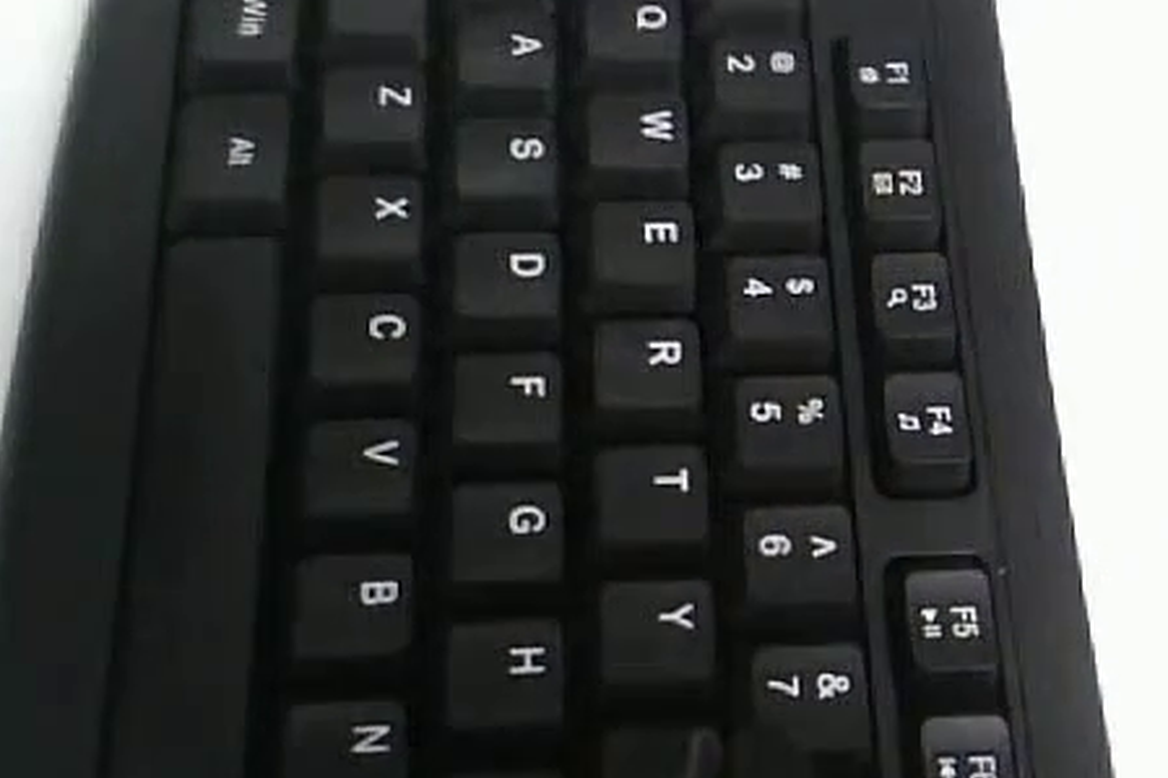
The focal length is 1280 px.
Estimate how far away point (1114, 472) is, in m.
0.20
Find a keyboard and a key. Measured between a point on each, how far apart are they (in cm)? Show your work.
Keyboard: at (531, 378), depth ≈ 17.2 cm
Key: at (230, 139), depth ≈ 18.4 cm
Offset across the image ≈ 5.6 cm
Depth offset = 18.4 − 17.2 = 1.2 cm
Distance = √(offset across the image² + depth offset²) = √(5.6² + 1.2²) = 5.7 cm
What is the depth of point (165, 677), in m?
0.16
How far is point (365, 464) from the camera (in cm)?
16.7
